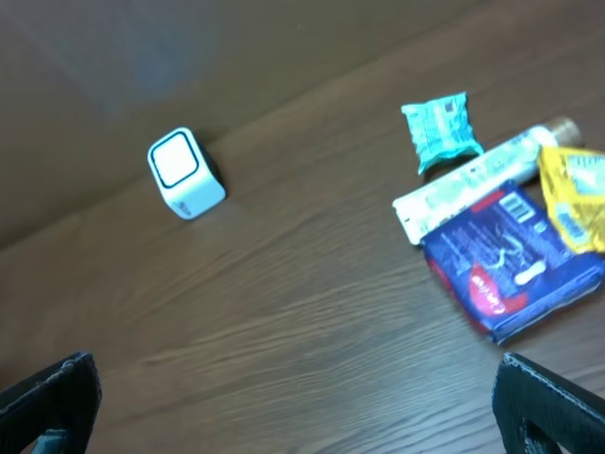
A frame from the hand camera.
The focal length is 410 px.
<question>The spot at 371,188 is how far from the camera?</question>
<answer>22.4 inches</answer>
<question>Is it the case that the spot at 270,318 lies farther from the camera than the spot at 35,188?</question>
<answer>no</answer>
<question>Does the spot at 497,236 or the spot at 233,216 sit farther from the camera?</question>
<answer>the spot at 233,216</answer>
<question>Not the pixel distance, the real one: how far is the spot at 497,236 from the spot at 233,216?</question>
<answer>15.3 inches</answer>
<question>Can you tell how far the spot at 192,75 is from the camera?</question>
<answer>26.0 inches</answer>
<question>Calculate the distance from the spot at 192,75 to the spot at 270,318.</question>
<answer>16.2 inches</answer>
<question>How far is the spot at 49,307 from me, looking through this camera?</question>
<answer>28.9 inches</answer>
